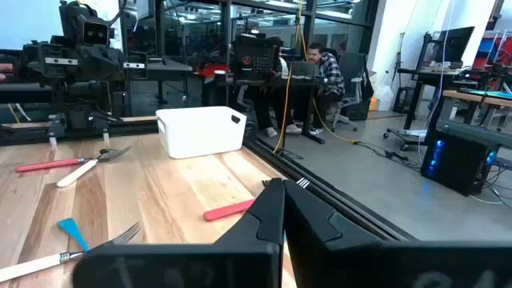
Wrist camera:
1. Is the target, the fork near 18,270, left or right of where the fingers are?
Left.
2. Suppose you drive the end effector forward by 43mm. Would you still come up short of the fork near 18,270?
Yes.
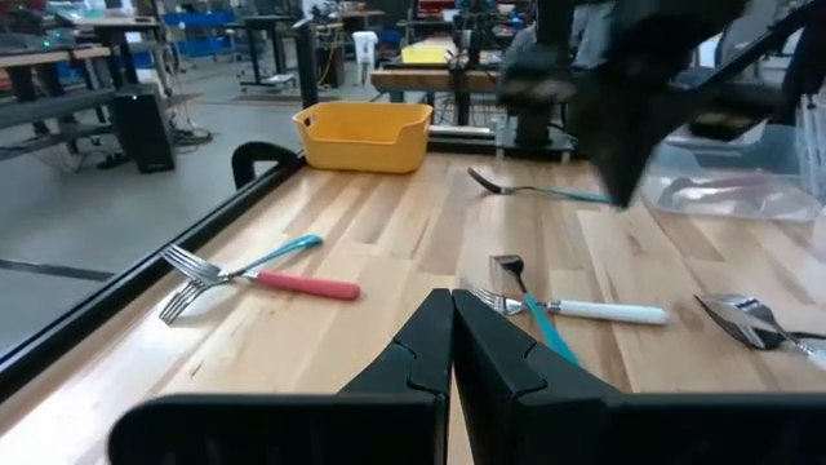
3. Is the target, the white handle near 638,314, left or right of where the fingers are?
Right.
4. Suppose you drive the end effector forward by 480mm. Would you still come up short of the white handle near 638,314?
No.
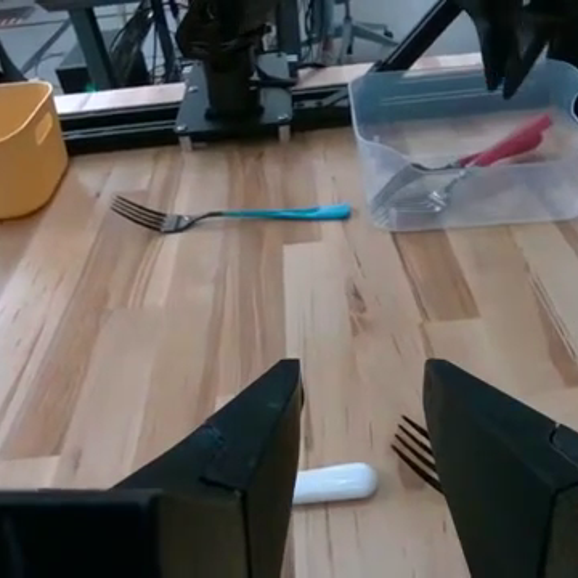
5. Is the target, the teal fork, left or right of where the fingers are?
Left.
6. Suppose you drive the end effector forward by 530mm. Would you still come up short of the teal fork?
No.
